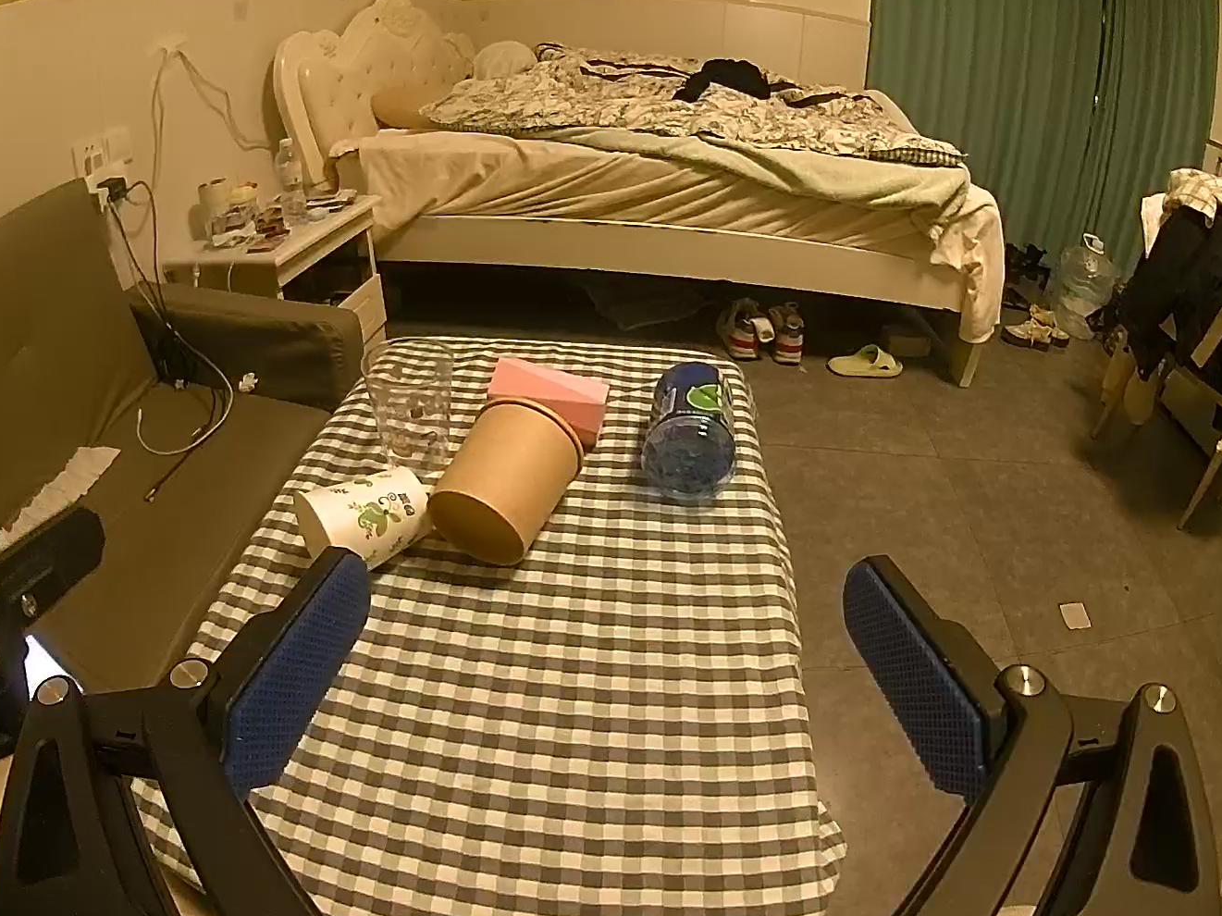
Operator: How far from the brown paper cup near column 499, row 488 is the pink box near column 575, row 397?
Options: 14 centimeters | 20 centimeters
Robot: 14 centimeters
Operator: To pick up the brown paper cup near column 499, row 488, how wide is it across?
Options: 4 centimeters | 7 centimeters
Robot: 7 centimeters
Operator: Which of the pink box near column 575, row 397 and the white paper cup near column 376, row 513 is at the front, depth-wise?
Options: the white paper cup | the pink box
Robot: the white paper cup
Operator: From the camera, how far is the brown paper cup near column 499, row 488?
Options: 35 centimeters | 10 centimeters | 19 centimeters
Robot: 35 centimeters
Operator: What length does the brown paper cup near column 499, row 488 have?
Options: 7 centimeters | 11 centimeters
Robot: 11 centimeters
